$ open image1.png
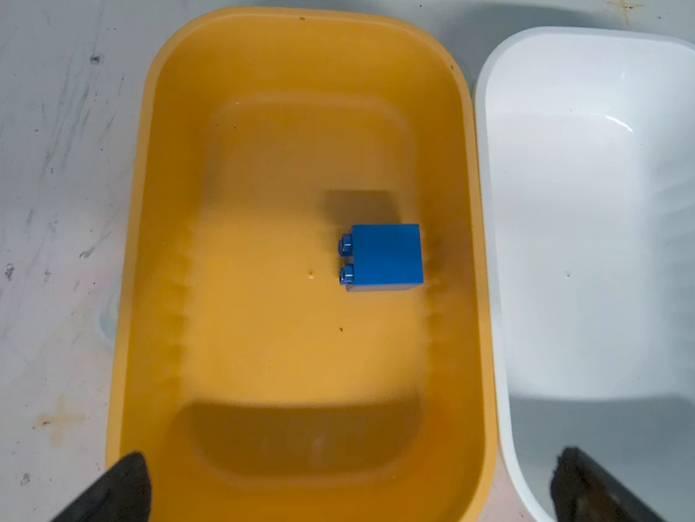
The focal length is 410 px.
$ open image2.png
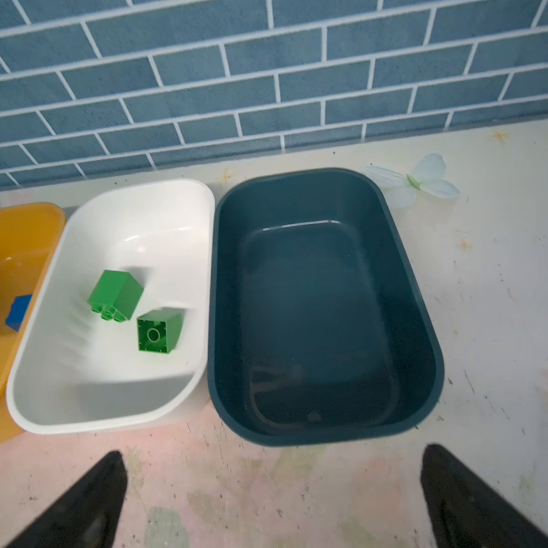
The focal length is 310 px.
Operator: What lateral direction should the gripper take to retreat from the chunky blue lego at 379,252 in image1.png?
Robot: Left
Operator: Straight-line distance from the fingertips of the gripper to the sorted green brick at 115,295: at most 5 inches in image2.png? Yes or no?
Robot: No
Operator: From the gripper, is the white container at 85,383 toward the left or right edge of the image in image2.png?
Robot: Left
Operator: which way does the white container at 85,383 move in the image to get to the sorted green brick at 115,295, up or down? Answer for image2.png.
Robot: Up
